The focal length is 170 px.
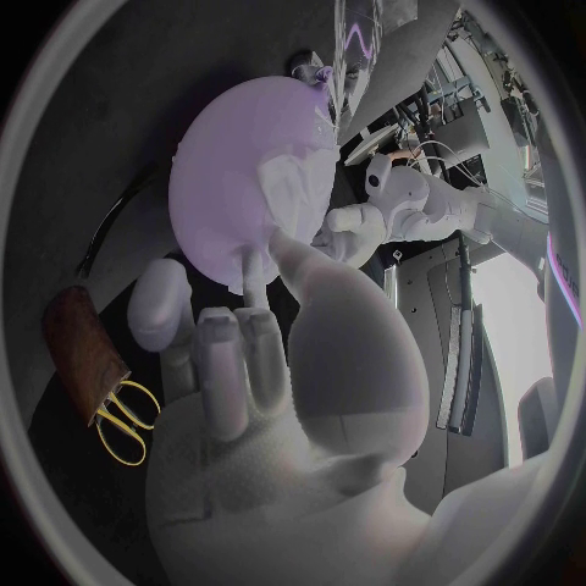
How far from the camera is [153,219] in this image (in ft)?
0.56

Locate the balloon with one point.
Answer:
[238,171]

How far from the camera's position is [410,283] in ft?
6.56

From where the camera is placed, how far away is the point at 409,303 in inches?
72.41

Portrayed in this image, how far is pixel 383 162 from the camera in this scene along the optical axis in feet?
0.66

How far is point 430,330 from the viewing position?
4.532ft

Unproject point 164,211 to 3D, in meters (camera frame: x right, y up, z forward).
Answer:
(-0.176, 0.091, 0.181)

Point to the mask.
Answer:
(293, 202)

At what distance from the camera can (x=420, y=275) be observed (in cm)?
191.5

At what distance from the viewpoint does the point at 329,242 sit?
25.8 cm

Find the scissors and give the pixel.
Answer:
[123,416]

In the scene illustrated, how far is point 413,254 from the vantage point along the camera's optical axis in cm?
222.0
